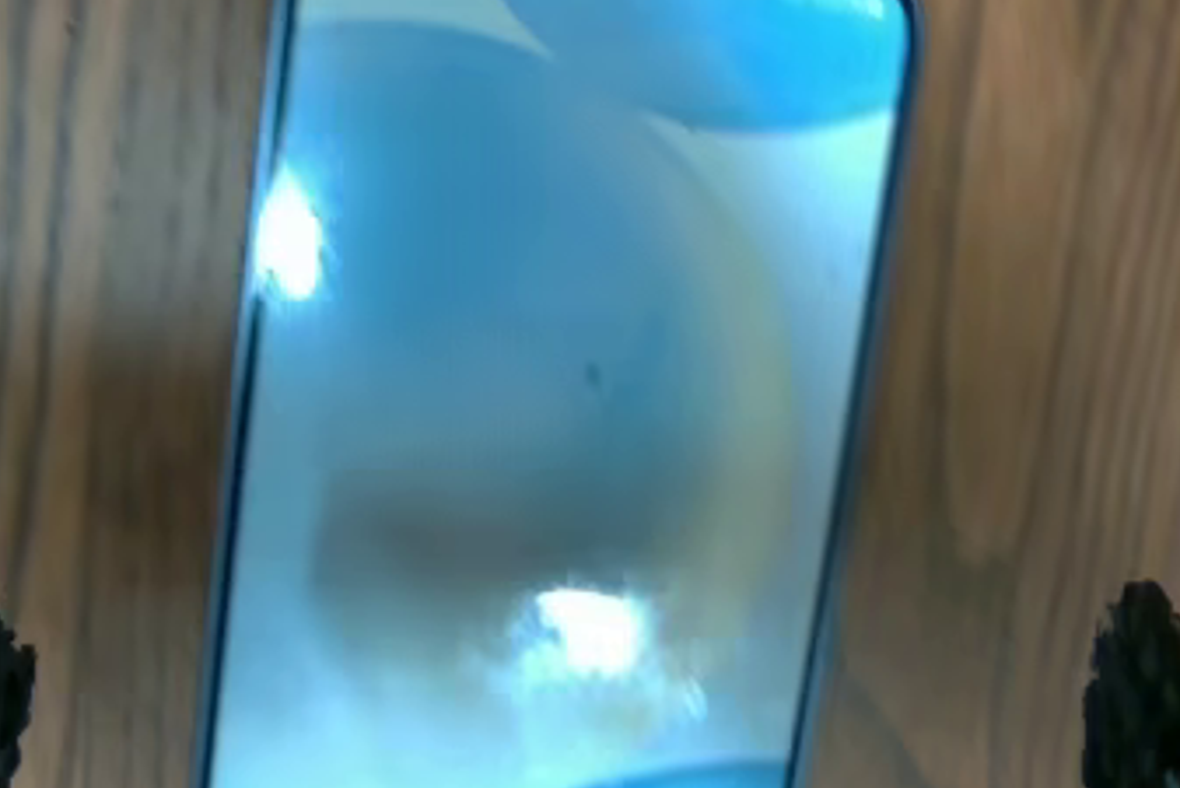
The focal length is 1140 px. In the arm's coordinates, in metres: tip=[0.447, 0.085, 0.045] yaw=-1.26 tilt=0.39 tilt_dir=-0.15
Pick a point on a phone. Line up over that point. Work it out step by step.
Phone: pixel (551, 401)
Going straight down, the gripper lands at: (493, 494)
Error right in the picture ≈ 0.007 m
Error up in the picture ≈ 0.011 m
Picture right, in the arm's axes = (cos(yaw), sin(yaw)) = (cos(-1.26), sin(-1.26)) = (0.306, -0.952)
Picture up, in the arm's axes = (-sin(yaw), cos(yaw)) = (0.952, 0.306)
Move = error right * picture right + error up * picture up = 0.007 * (0.306, -0.952) + 0.011 * (0.952, 0.306) = (0.013, -0.003) m
Target = tip + move = (0.447, 0.085) + (0.013, -0.003) = (0.460, 0.082) m
Distance to move = sqrt(0.013^2 + (-0.003)^2) = 0.013 m
Lined up already (within 0.02 m)? 0.013 < 0.02, so yes
